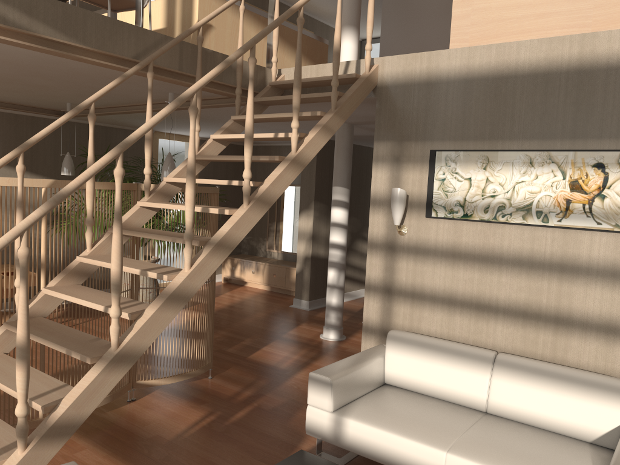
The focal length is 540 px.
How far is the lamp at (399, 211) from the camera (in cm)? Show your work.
Opposite edges: (399, 187), (399, 234)
True size ≈ 34.5 cm
Size in pixels = 234 − 187 = 47 px
Distance = focal length × true size / size in pixels = 540 × 34.5 / 47 = 396.4 cm
